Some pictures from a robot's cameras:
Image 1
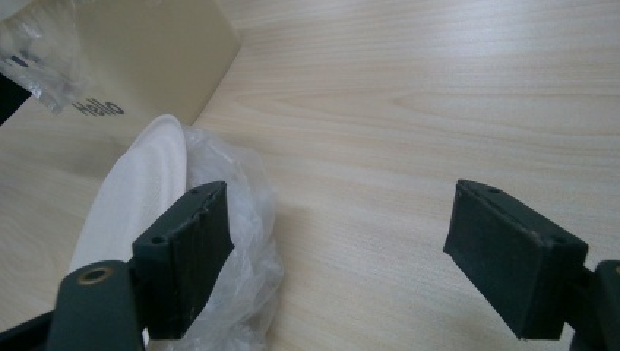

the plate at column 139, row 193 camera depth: 15.4 cm
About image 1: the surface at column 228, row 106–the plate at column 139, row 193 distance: 15.2 cm
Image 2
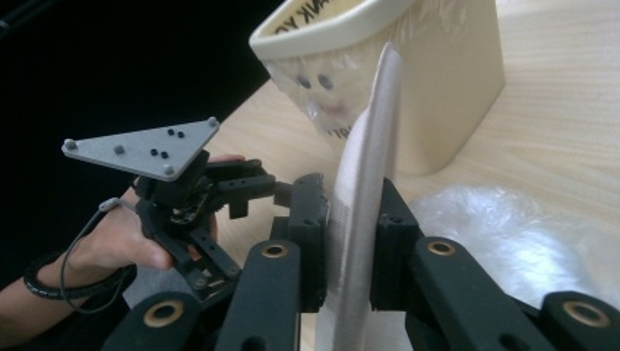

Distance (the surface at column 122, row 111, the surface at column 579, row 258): 128.3 cm
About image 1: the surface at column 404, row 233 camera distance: 16.2 cm
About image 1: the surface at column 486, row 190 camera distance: 8.7 cm
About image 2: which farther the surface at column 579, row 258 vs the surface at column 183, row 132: the surface at column 183, row 132
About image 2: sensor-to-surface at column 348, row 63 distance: 20.6 cm
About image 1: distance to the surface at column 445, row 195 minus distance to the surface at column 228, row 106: -12.4 cm
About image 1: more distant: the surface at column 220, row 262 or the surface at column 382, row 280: the surface at column 382, row 280
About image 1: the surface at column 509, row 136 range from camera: 16.6 cm
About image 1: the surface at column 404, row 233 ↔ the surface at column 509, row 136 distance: 7.6 cm
